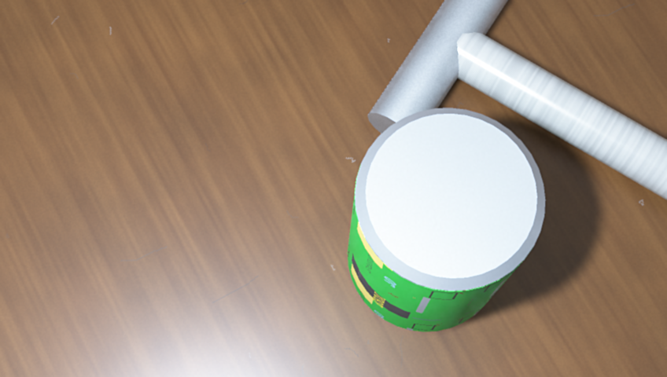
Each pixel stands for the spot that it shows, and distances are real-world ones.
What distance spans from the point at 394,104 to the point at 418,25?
0.06 m

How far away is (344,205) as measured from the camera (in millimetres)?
511

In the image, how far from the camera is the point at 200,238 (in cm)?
50.5

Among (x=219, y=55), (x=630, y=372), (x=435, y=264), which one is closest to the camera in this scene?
(x=435, y=264)

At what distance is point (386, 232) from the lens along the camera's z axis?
394 mm

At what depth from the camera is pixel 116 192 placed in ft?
1.68

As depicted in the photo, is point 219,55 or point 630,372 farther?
point 219,55

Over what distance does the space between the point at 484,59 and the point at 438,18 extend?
0.104 ft

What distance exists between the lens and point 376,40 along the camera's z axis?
1.762ft

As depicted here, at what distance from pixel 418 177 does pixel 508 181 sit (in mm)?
35

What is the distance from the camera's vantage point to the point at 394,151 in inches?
15.89

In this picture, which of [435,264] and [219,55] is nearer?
[435,264]

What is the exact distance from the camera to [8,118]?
522mm

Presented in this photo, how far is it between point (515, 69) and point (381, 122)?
70 millimetres

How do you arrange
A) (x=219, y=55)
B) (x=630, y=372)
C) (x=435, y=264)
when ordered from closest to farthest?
(x=435, y=264)
(x=630, y=372)
(x=219, y=55)

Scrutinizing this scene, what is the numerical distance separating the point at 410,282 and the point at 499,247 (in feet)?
0.12

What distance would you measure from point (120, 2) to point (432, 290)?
249mm

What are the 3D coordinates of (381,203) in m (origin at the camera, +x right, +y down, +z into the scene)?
(0.019, 0.006, 0.397)

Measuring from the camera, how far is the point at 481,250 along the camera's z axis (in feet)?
1.29

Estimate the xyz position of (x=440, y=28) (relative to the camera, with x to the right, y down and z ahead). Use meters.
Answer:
(0.053, -0.079, 0.512)

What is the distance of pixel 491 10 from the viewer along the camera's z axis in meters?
0.52

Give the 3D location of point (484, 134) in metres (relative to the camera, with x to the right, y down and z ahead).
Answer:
(0.059, -0.021, 0.406)

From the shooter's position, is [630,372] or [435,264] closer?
[435,264]
